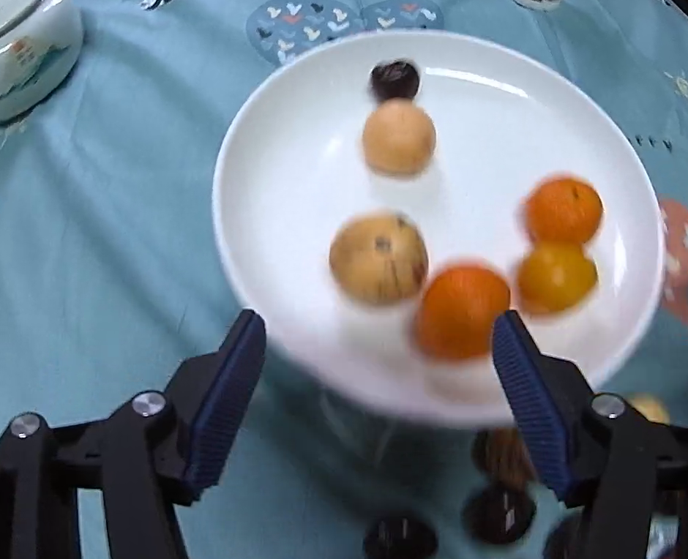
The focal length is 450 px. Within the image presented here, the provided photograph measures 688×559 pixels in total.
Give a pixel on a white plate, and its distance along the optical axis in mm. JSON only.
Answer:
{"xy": [297, 147], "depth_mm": 254}

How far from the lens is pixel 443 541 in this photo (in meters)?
0.18

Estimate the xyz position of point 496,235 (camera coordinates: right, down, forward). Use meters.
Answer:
(0.085, -0.023, 0.242)

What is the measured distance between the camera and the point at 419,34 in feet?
0.90

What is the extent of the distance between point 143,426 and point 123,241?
0.18 m

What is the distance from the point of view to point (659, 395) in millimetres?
205

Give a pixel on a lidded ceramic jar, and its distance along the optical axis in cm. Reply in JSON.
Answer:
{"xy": [8, 55], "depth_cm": 22.6}

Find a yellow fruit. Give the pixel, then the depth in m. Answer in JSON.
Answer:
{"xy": [557, 276], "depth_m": 0.194}

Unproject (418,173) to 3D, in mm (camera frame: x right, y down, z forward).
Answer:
(44, -62, 257)

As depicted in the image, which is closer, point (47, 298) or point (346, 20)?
point (47, 298)

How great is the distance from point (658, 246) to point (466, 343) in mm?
134

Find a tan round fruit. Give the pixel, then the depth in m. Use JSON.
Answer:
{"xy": [399, 140], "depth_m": 0.235}

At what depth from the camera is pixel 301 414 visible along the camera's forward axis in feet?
0.67

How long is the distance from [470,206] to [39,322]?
0.26 m

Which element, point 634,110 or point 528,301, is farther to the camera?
point 634,110

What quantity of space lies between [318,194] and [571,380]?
18.7cm

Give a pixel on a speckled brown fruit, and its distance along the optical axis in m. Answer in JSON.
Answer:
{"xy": [378, 258], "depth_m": 0.196}

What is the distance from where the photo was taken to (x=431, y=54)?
277mm

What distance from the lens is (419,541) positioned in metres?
0.16

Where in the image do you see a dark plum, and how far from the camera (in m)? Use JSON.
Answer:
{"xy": [394, 81], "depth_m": 0.260}

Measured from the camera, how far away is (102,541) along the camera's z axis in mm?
169

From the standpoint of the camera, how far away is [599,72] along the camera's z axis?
31.1 centimetres

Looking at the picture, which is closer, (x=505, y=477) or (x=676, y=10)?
(x=505, y=477)
